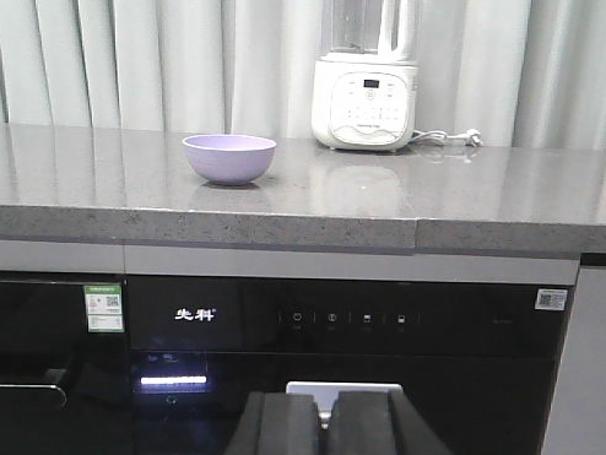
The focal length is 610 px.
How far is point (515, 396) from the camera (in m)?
0.873
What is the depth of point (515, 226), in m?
0.777
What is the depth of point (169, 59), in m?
1.308
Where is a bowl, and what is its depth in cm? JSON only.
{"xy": [230, 158], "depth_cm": 83.4}
